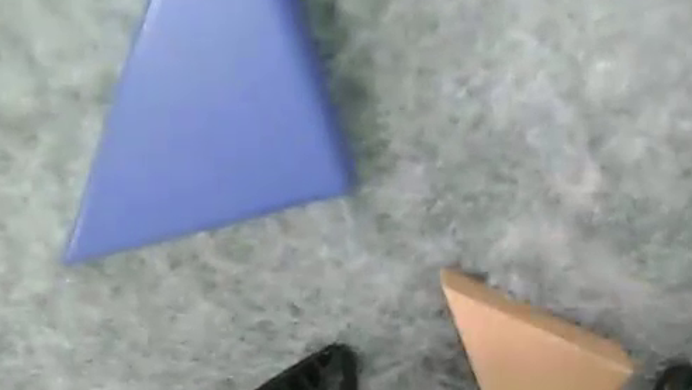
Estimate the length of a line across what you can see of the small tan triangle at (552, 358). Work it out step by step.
Real span ≈ 2.3 cm
Edges: (479, 386), (607, 338)
Apparent span = √((607 − 479)² + (386 − 338)²) = 137 px
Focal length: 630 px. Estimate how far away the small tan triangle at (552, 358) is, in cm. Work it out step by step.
Depth = focal length × real span ÷ apparent span = 630 × 2.3 ÷ 137 = 10.6 cm
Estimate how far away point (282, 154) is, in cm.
8.9
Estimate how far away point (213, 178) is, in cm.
9.1
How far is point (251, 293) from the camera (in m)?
0.11
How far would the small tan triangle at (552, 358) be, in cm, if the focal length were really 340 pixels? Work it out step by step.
Depth = focal length × real span ÷ apparent span = 340 × 2.3 ÷ 137 = 5.7 cm
